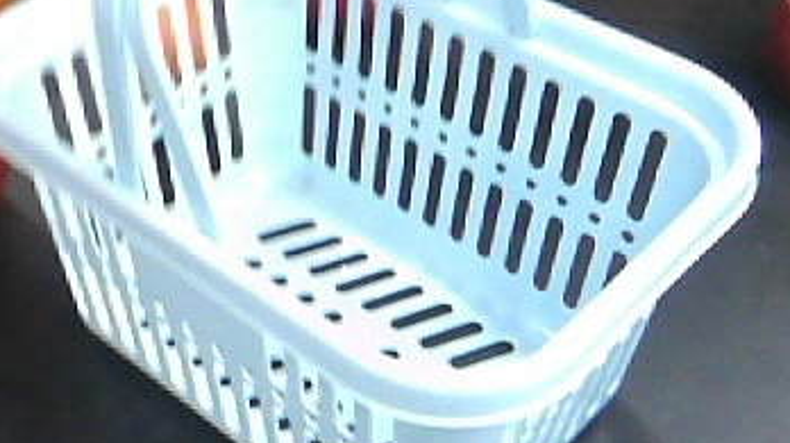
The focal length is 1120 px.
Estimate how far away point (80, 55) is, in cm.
48.6
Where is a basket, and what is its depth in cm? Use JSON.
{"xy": [382, 203], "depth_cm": 57.1}
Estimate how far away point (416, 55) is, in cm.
50.3
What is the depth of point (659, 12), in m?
0.716
